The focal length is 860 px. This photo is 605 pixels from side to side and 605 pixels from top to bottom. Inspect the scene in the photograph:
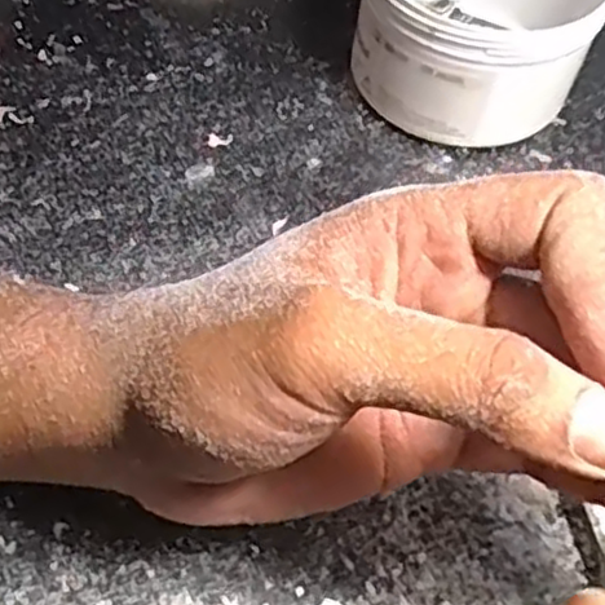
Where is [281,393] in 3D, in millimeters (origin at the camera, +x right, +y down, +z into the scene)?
(-5, 18, 178)

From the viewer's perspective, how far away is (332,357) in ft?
0.566

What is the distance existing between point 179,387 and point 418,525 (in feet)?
0.357

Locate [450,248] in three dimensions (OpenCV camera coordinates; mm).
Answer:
(34, -13, 204)

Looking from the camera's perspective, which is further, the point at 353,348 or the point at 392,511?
the point at 392,511

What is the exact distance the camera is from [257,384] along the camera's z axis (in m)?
0.179

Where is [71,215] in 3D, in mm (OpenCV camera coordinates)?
(-88, -33, 317)

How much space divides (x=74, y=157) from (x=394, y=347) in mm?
204

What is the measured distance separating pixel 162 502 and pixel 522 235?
11.1 cm

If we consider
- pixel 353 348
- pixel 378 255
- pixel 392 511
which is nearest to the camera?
pixel 353 348

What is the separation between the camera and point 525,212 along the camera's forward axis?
7.74 inches

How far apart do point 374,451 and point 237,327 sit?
0.064 meters

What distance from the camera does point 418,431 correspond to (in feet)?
0.748

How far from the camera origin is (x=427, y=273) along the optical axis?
0.679 ft

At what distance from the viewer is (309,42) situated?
0.385 meters

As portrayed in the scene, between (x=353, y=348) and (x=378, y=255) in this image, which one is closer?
(x=353, y=348)

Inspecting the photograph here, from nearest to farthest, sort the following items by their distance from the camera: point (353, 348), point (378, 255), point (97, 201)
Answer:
point (353, 348)
point (378, 255)
point (97, 201)

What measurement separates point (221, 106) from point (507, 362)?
0.709 feet

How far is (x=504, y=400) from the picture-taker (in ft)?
0.564

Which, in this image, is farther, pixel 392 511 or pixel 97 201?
pixel 97 201

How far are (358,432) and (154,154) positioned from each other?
0.535ft

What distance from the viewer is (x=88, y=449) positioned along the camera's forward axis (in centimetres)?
20.9

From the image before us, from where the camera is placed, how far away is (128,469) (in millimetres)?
214
